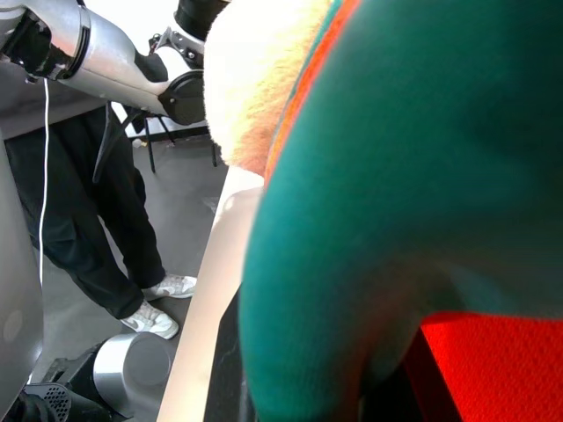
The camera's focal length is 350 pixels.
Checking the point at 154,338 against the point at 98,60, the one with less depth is the point at 98,60.
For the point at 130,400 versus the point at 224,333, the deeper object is the point at 130,400.
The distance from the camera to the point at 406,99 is 4.7 cm.
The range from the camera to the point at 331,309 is 5.3 cm.
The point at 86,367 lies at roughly 34.2 cm from the camera.
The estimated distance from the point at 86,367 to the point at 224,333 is 35.3 cm.
